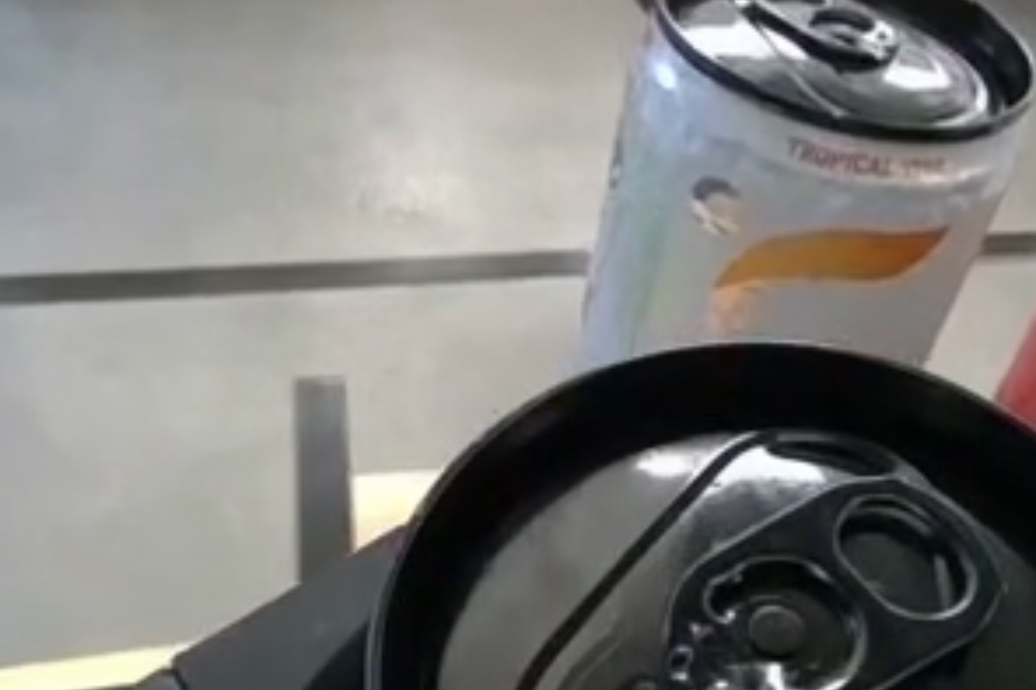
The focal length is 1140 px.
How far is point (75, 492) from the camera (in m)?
1.479
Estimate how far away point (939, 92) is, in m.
0.151
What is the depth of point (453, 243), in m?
2.003
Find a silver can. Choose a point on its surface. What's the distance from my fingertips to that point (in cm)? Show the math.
Where the fingertips would meet: pixel (749, 580), depth ≈ 11.0 cm
Silver can: pixel (796, 162), depth ≈ 14.1 cm
Ahead = object depth - fingertip depth = 14.1 - 11.0 = 3.1 cm
Right of the fingertips ≈ 0.9 cm
Down from the fingertips ≈ -4.6 cm
Total distance = sqrt(ahead^2 + right^2 + down^2) = sqrt(3.1^2 + 0.9^2 + (-4.6)^2) = 5.6 cm
